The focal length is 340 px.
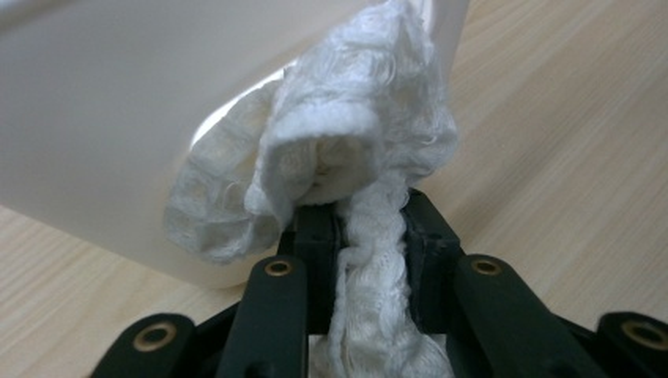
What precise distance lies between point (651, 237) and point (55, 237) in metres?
0.324

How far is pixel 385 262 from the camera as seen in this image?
0.080 meters

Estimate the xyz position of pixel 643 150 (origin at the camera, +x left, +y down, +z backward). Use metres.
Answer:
(-0.168, -0.021, -0.184)

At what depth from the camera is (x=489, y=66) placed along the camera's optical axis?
8.98 inches

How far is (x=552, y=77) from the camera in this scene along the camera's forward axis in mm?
217

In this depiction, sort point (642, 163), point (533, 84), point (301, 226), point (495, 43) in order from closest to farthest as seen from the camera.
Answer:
point (301, 226) < point (642, 163) < point (533, 84) < point (495, 43)

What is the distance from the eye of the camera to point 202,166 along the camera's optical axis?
3.47 inches

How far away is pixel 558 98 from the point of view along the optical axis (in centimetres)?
20.8

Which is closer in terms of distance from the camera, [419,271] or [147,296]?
[419,271]

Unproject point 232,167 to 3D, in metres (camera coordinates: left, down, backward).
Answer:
(0.026, -0.006, -0.088)

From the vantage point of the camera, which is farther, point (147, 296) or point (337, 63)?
point (147, 296)

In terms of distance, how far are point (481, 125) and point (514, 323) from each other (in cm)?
17.4

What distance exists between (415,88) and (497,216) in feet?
0.395

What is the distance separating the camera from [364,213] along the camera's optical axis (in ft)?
0.287

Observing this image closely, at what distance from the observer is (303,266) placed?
0.234ft

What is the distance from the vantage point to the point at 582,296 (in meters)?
0.154

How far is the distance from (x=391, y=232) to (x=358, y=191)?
0.014 metres
